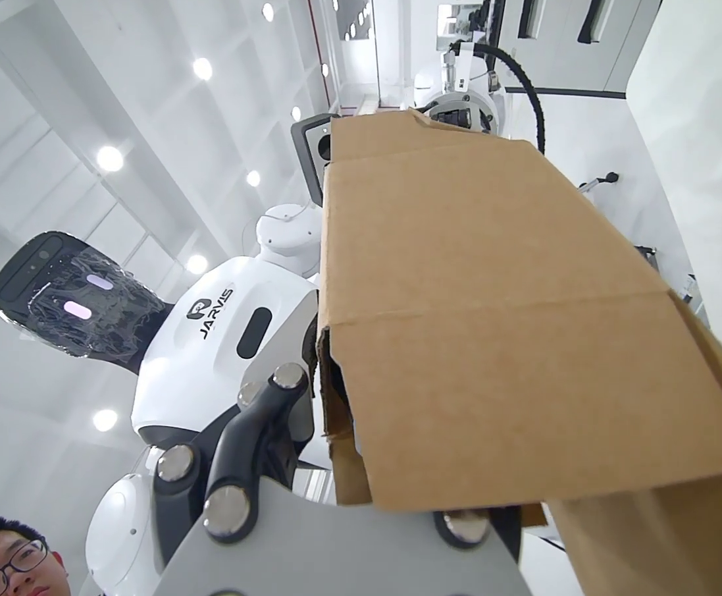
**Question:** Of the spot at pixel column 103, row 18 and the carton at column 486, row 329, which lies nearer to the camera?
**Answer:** When the spot at pixel column 103, row 18 and the carton at column 486, row 329 are compared by distance to the camera, the closer is the carton at column 486, row 329.

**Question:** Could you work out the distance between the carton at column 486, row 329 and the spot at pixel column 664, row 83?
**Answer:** The spot at pixel column 664, row 83 lies at a distance from the carton at column 486, row 329 of about 0.6 m.

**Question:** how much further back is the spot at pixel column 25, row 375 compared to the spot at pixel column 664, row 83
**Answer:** The depth gap between the spot at pixel column 664, row 83 and the farther spot at pixel column 25, row 375 is 2.5 m.

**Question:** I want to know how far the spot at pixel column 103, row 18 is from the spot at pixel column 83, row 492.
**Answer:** A string stretched from the spot at pixel column 103, row 18 to the spot at pixel column 83, row 492 would measure 5.3 m.

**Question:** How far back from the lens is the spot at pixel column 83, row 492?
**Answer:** The spot at pixel column 83, row 492 sits 3.3 m from the camera.

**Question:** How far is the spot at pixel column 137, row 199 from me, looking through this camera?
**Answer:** Looking through the camera, the spot at pixel column 137, row 199 is about 3.7 m away.

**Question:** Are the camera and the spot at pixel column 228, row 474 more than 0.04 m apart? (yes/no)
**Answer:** Yes

